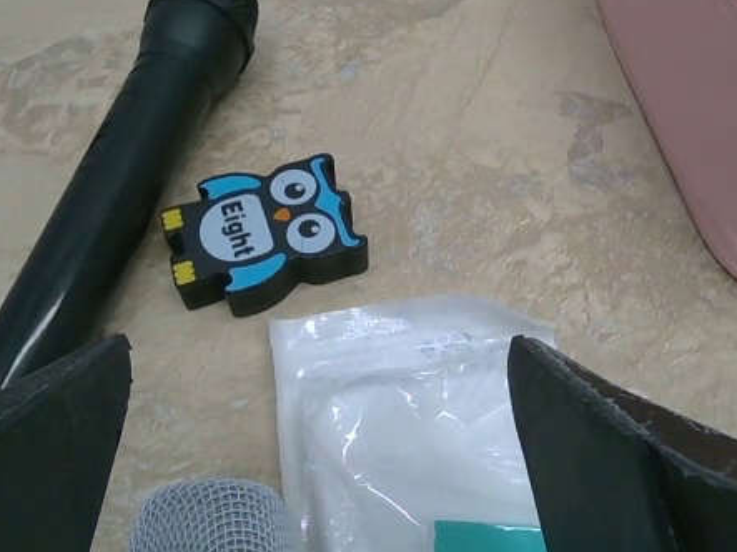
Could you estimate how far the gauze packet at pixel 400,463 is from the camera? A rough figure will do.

0.19 meters

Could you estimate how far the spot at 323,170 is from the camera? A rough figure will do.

0.25 meters

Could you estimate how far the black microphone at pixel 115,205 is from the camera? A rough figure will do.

0.23 meters

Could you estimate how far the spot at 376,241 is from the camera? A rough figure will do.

0.25 meters

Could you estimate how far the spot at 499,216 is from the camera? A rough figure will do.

0.26 meters

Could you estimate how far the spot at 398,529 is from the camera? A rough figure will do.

0.17 meters

